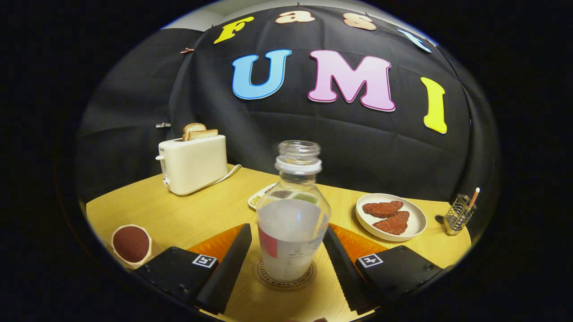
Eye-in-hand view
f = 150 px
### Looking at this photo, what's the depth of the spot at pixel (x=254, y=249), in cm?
Around 19 cm

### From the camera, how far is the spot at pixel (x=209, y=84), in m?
Around 0.62 m

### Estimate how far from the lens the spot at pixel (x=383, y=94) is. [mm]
Around 412 mm

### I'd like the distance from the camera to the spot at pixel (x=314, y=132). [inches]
Around 21 in

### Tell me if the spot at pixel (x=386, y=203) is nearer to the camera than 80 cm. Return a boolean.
True

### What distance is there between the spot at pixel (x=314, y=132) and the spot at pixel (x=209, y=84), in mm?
Around 683 mm

